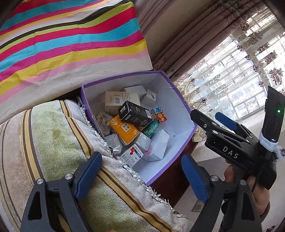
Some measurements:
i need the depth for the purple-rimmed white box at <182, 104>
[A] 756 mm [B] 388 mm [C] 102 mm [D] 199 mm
B
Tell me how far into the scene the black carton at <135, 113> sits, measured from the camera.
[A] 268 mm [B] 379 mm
A
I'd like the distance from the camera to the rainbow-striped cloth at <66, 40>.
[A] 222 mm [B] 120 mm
A
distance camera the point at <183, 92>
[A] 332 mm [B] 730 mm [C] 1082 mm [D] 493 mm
C
